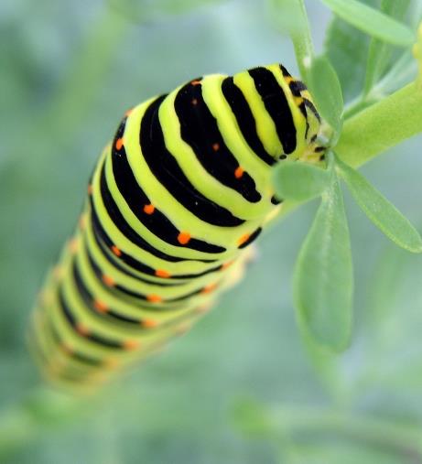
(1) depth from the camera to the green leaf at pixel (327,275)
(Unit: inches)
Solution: 3
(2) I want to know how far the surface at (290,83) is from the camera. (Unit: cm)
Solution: 8
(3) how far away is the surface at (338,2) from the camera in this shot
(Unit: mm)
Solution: 73
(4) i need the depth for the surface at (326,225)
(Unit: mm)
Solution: 81
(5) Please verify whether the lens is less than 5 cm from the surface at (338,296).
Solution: no
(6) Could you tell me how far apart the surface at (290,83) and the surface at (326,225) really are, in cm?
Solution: 1
